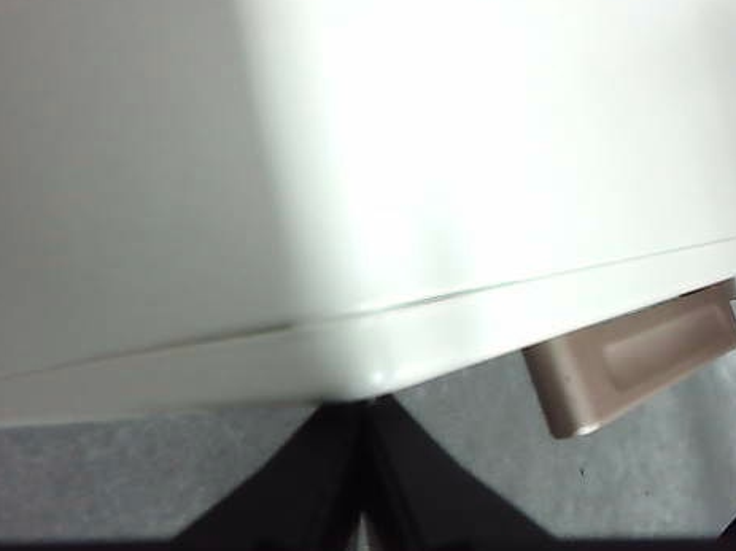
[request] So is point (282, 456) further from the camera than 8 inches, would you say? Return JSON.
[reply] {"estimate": false}
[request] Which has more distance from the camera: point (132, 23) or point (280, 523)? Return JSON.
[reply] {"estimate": "point (132, 23)"}
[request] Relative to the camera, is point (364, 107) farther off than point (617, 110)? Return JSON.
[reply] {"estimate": false}
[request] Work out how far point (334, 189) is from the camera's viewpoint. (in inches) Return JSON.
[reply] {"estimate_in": 4.1}
